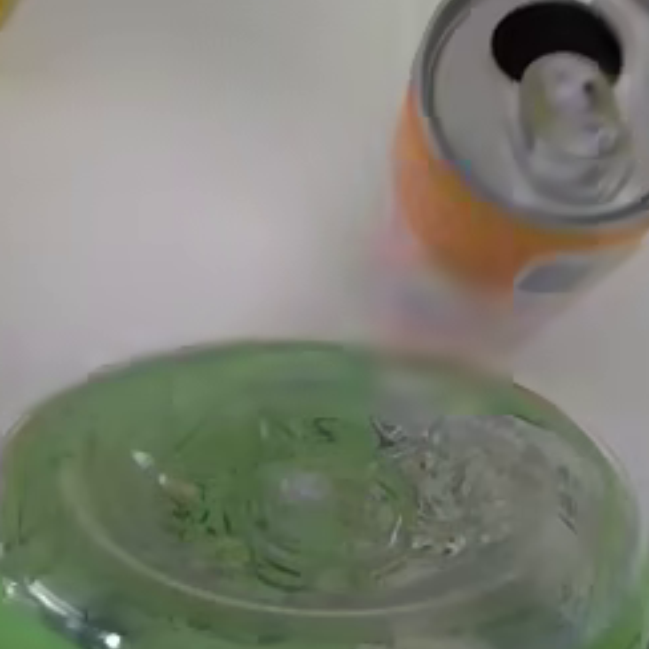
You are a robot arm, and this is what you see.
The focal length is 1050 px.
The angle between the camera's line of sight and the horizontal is 78 deg.
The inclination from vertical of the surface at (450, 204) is 5 deg.
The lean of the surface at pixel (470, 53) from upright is 87 deg.
